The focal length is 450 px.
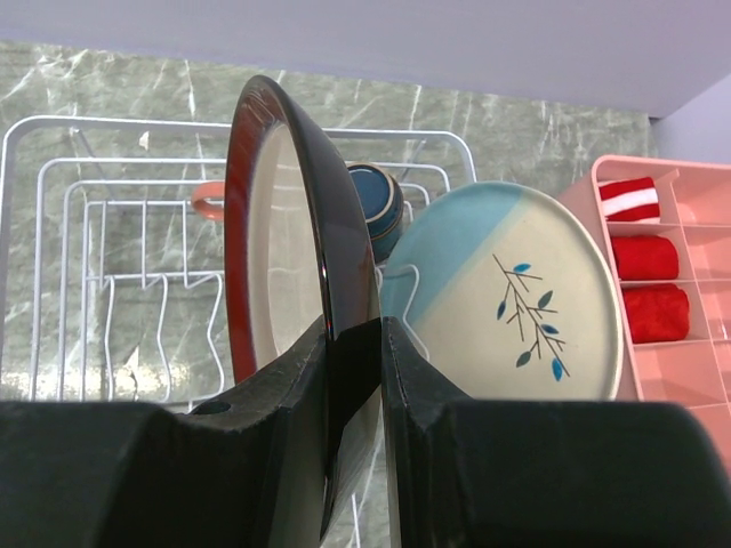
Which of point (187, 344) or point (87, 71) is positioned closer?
point (187, 344)

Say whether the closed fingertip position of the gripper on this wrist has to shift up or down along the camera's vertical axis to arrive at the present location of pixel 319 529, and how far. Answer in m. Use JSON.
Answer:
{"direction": "down", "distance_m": 0.038}

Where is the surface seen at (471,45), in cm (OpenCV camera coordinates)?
(9.8, -22.9, 45.2)

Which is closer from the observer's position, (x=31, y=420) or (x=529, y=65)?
(x=31, y=420)

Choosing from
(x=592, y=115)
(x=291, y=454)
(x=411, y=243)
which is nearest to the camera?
(x=291, y=454)

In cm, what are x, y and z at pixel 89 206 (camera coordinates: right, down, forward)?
(-23.8, -5.5, 37.2)

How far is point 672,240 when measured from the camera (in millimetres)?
464

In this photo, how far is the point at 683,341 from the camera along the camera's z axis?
0.422 metres

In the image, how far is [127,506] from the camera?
31 mm

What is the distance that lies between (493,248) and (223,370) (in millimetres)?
236

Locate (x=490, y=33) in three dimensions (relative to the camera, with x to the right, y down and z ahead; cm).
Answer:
(11.4, -23.4, 43.8)

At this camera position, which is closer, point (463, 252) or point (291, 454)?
point (291, 454)

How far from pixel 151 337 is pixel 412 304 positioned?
0.697ft

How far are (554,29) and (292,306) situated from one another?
391mm

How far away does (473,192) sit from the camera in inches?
12.58

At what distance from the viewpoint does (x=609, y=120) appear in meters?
0.568

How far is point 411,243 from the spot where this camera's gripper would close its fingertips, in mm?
219

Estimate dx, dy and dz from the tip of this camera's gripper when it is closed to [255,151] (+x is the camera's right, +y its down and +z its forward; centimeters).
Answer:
(-6.2, -8.6, 10.4)

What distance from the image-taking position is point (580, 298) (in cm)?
25.4

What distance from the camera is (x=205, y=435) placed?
4.2 cm

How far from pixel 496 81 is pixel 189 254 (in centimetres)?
37.9

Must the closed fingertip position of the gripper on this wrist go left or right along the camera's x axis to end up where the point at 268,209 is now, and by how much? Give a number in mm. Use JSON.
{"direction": "left", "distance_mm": 56}

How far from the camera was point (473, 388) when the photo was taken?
0.304m

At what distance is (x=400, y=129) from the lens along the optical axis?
0.478m

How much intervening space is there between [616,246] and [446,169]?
0.613ft

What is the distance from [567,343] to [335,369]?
18.4cm

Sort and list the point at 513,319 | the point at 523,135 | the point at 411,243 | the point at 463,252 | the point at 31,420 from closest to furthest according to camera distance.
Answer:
the point at 31,420 → the point at 513,319 → the point at 463,252 → the point at 411,243 → the point at 523,135
